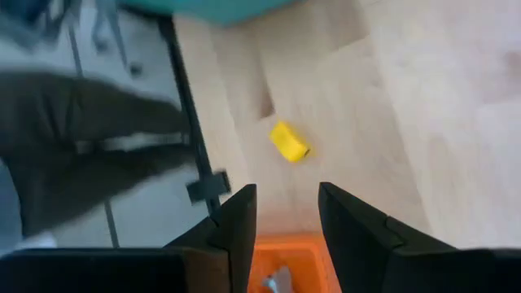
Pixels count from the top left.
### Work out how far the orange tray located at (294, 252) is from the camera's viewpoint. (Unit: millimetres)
Roughly 248 millimetres

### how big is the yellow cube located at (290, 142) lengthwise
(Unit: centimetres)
Roughly 3.6 centimetres

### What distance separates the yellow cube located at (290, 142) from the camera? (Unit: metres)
Roughly 0.221 metres

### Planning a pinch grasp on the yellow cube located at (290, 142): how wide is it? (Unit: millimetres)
Roughly 20 millimetres

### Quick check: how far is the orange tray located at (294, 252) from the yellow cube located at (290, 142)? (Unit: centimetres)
Roughly 10.7 centimetres

